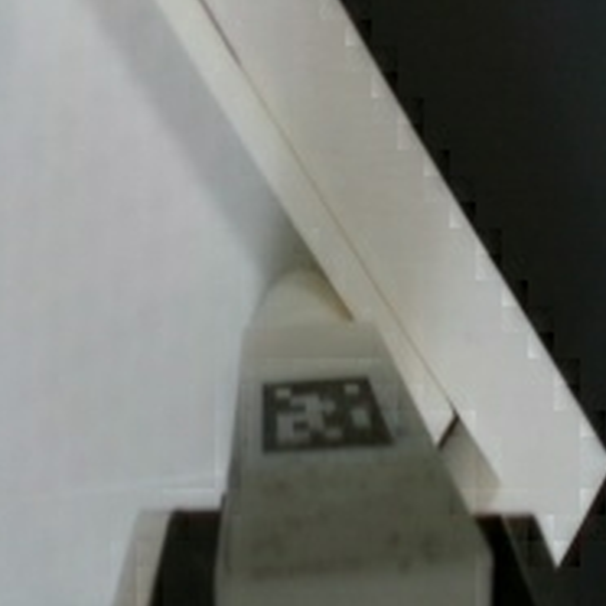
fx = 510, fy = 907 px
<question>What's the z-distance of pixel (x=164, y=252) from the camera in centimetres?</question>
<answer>~14.6 centimetres</answer>
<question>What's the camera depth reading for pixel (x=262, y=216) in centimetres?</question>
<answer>~14.4 centimetres</answer>
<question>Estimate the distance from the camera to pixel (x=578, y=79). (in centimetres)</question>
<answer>~14.3 centimetres</answer>
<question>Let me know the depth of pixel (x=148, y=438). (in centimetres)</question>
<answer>~15.3 centimetres</answer>
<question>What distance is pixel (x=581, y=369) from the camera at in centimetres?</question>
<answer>~15.3 centimetres</answer>
